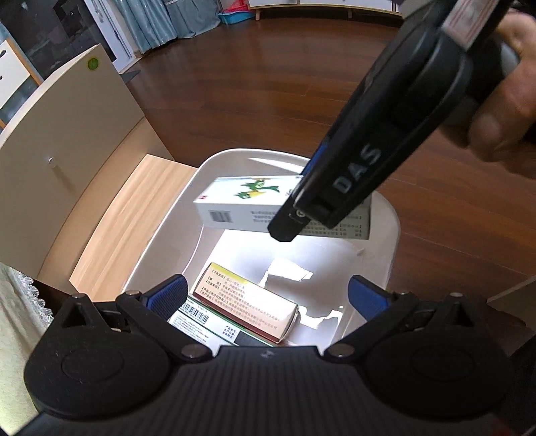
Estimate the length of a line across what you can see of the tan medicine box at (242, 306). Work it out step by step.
True span ≈ 4.4 cm
Edge pixels: (235, 322), (254, 283)
Apparent span = √((254 - 235)² + (322 - 283)²) = 43 px
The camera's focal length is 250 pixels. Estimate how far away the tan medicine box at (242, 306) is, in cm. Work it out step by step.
Depth = focal length · true span / apparent span = 250 · 4.4 / 43 = 25.6 cm
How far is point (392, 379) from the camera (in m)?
0.043
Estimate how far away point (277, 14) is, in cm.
140.4
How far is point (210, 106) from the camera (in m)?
0.887
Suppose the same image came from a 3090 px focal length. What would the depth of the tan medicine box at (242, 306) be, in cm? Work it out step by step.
Depth = focal length · true span / apparent span = 3090 · 4.4 / 43 = 316.2 cm
